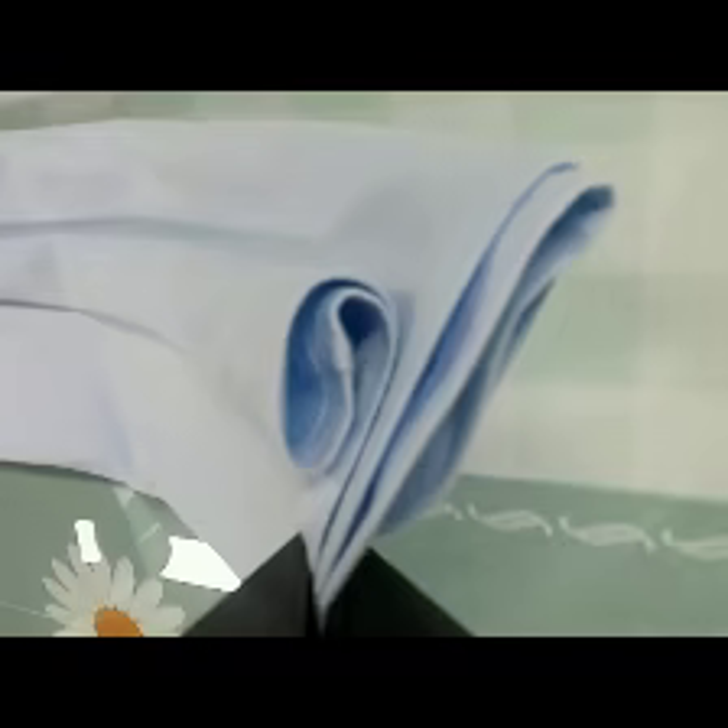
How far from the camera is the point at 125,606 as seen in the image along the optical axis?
1.478 feet

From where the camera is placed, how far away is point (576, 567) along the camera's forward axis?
0.29 meters

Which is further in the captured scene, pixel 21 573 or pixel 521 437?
pixel 21 573

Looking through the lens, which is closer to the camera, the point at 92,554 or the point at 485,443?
the point at 485,443

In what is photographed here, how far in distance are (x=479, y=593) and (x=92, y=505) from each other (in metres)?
0.22

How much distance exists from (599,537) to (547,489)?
0.03 meters

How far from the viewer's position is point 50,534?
0.45 m

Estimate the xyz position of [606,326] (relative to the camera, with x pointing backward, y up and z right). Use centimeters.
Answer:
(-24.4, 2.6, 9.5)

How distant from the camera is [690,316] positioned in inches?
9.06

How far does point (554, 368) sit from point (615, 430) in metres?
0.03

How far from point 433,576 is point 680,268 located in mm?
164

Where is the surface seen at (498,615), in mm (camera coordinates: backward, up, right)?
(-320, -91, 79)

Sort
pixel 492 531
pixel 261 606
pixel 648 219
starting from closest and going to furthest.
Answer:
pixel 261 606 < pixel 648 219 < pixel 492 531

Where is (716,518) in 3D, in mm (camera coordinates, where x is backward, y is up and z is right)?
(-254, -39, 136)

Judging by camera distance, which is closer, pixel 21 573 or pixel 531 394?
pixel 531 394

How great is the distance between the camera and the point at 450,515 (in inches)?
12.13

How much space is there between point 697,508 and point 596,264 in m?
0.09

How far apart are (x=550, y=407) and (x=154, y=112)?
191 millimetres

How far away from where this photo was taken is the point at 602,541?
282 millimetres

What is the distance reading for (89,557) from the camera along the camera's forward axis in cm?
44.6

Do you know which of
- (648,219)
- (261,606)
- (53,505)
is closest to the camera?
(261,606)

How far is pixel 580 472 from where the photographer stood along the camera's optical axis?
0.27m

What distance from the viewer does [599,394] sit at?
0.26 meters
